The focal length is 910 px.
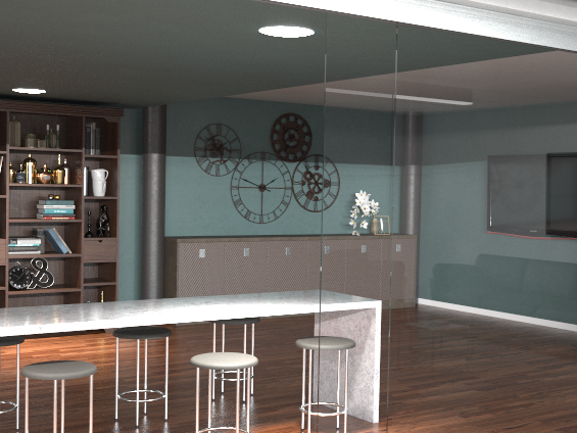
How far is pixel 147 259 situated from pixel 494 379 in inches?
227

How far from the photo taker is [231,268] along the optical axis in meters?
8.89

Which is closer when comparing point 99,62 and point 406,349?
point 406,349

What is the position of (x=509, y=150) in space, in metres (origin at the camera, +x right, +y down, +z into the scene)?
(0.80, -0.24, 3.25)

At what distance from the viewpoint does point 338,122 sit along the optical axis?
2.84 metres

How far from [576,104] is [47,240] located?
19.2 ft

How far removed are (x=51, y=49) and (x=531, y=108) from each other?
2.73m

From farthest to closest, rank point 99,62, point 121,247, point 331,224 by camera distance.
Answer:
point 121,247, point 99,62, point 331,224

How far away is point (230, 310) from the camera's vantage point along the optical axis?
4.61 m

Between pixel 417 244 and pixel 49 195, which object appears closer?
pixel 417 244

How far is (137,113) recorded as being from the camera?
8.74m

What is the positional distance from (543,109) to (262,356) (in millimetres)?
4201

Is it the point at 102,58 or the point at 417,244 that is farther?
the point at 102,58

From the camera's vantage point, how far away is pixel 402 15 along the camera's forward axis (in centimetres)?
293

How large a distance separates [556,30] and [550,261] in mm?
873

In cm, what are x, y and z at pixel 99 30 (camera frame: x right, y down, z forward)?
(-86, -86, 424)

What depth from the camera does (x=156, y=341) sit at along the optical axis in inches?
304

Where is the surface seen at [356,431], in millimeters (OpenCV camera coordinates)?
(223, 700, 2932)

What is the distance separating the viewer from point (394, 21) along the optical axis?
293 centimetres

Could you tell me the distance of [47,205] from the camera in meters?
7.90

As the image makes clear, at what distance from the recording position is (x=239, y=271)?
894 centimetres

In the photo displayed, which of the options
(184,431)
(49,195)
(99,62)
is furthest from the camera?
(49,195)

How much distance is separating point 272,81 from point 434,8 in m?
3.12
